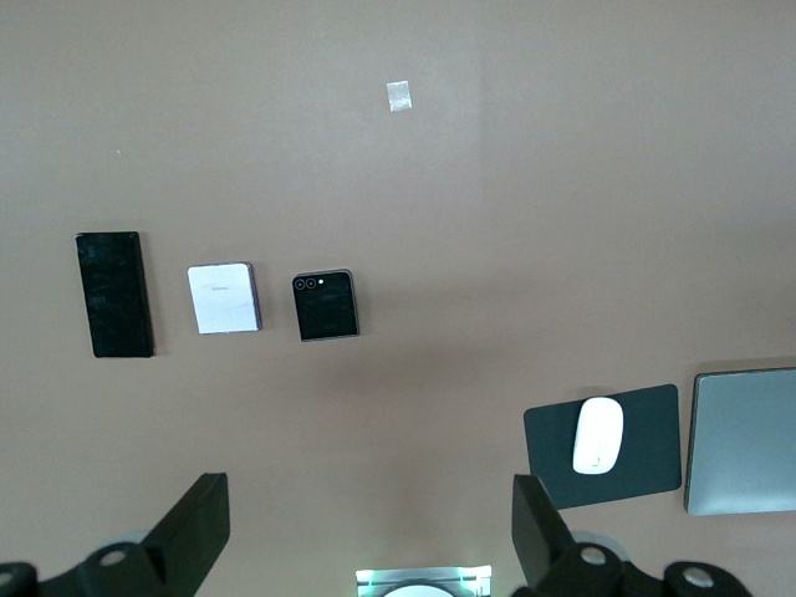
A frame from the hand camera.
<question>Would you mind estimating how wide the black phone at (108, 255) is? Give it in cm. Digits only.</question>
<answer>7.7</answer>
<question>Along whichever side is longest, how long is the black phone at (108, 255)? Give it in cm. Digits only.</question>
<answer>15.4</answer>
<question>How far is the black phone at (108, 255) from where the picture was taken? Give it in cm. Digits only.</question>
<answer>57.1</answer>
